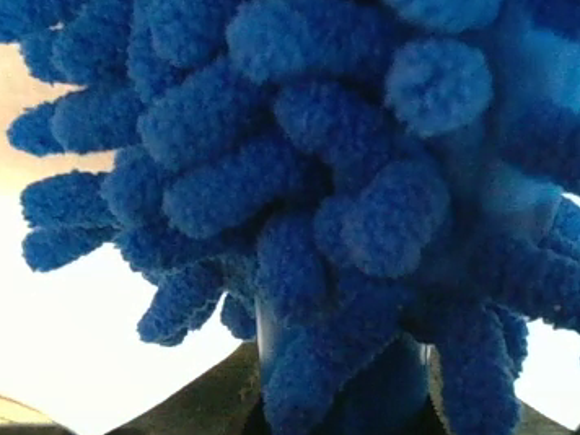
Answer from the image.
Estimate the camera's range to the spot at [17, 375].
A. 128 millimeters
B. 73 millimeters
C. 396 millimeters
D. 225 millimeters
D
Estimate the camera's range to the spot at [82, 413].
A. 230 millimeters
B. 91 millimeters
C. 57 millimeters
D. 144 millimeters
A
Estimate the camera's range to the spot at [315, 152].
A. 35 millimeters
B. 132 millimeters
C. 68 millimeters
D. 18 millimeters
C
